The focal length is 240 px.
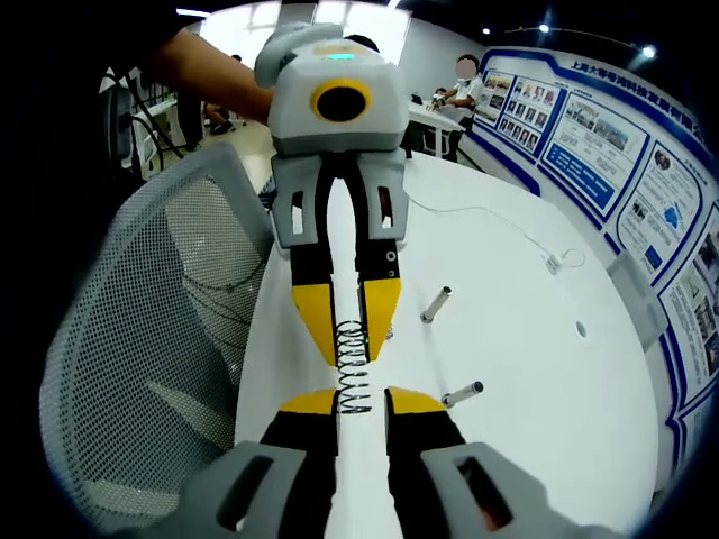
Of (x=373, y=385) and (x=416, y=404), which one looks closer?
(x=416, y=404)

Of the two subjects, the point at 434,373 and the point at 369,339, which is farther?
the point at 434,373

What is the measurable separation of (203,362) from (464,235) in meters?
0.475

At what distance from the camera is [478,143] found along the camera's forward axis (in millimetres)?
3327

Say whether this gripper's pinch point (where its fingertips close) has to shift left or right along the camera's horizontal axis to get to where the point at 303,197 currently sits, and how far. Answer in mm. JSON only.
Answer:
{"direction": "left", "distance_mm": 39}

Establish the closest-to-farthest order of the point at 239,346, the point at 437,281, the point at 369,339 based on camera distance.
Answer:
the point at 369,339, the point at 239,346, the point at 437,281

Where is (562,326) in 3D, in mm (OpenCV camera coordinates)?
(381, 92, 330)

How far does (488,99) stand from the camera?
2.776m

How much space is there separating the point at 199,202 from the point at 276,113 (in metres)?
0.194

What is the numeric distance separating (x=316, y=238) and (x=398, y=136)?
76 millimetres

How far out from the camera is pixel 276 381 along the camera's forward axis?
0.673 feet

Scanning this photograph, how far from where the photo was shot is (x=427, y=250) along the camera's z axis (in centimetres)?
37.6

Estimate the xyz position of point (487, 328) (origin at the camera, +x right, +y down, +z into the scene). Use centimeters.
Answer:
(17.3, 7.0, 29.6)

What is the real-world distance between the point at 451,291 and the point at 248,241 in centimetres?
27.8

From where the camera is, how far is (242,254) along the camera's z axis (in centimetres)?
29.9

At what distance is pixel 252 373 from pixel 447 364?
0.213 meters

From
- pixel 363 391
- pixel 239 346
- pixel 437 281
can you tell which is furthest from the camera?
pixel 437 281

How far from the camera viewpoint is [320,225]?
0.135 m

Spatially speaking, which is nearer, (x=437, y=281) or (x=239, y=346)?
(x=239, y=346)

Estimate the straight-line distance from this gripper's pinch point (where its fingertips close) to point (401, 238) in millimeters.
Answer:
86

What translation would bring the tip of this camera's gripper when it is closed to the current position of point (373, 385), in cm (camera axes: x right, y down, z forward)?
(0.6, 4.6, 9.6)

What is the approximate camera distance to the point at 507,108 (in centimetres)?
236.9

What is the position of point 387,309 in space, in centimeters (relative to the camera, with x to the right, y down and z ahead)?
(1.3, 1.7, 12.7)

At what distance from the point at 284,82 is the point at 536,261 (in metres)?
0.581

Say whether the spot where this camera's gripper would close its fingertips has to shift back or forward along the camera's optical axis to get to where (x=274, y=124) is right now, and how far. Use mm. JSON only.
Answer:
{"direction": "back", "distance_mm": 28}

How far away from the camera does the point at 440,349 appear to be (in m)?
0.263

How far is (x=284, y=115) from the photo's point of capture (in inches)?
3.58
